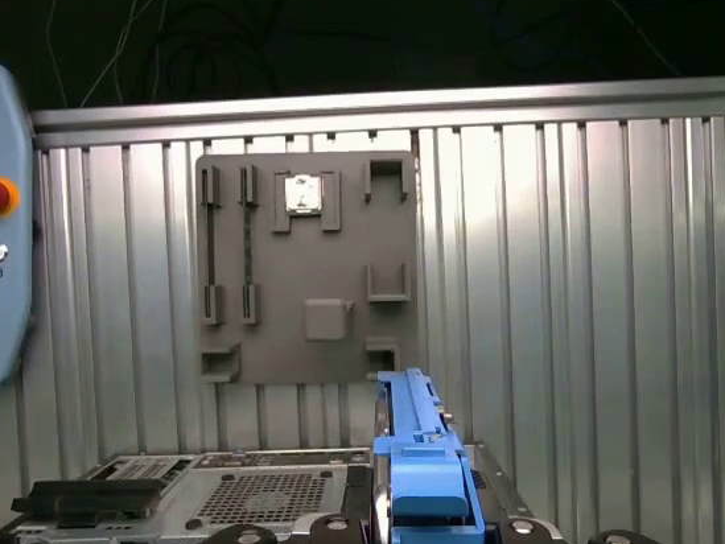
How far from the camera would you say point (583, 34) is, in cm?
133.7 cm.
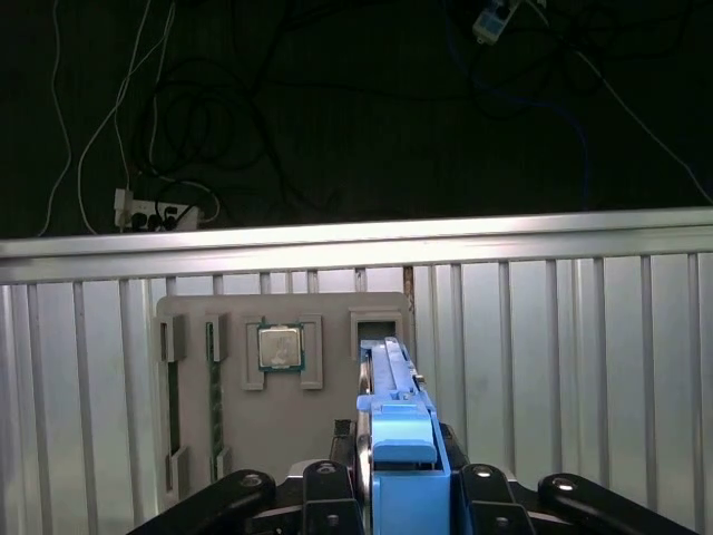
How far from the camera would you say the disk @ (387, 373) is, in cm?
18.0 cm.
